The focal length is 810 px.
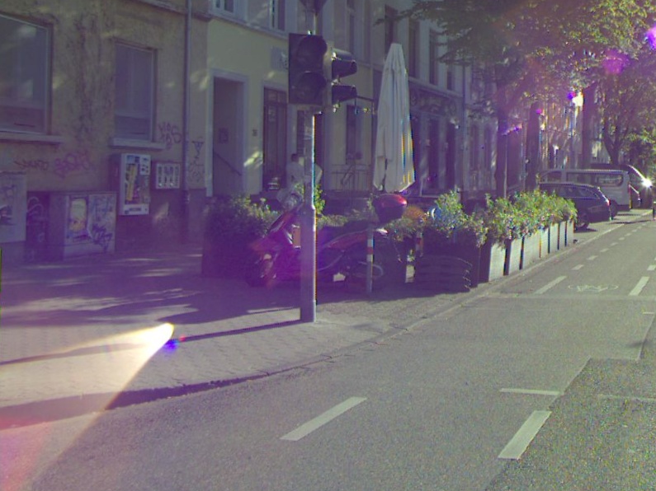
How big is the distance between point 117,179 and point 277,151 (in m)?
6.54

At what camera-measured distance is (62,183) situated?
45.1ft

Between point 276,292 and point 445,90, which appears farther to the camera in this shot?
point 445,90

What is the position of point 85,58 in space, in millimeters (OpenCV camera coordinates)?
(-3955, -3012, 13977)

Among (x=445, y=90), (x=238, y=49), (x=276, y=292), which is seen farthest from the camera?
(x=445, y=90)

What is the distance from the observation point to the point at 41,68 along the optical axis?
13.3 m

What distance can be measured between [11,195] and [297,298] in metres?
4.69

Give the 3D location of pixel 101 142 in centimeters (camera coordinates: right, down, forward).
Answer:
(-377, -172, 1441)

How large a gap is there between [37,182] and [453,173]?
2143cm

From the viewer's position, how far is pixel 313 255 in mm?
11112

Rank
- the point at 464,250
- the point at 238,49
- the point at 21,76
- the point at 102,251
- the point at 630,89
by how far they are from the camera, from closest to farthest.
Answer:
1. the point at 464,250
2. the point at 21,76
3. the point at 102,251
4. the point at 238,49
5. the point at 630,89

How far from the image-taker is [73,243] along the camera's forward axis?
1348 centimetres

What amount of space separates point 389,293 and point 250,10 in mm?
9772

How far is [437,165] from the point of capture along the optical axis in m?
30.7

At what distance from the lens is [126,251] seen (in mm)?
14446

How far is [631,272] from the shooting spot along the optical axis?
13136 mm

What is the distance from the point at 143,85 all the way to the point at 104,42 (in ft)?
4.45

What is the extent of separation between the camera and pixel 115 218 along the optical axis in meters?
14.9

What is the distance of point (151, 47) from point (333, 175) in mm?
8127

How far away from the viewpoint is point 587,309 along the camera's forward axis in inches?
376

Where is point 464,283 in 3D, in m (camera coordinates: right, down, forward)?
(2.02, 0.54, 11.89)

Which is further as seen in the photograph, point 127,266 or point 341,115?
point 341,115

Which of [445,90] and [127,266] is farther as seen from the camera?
[445,90]
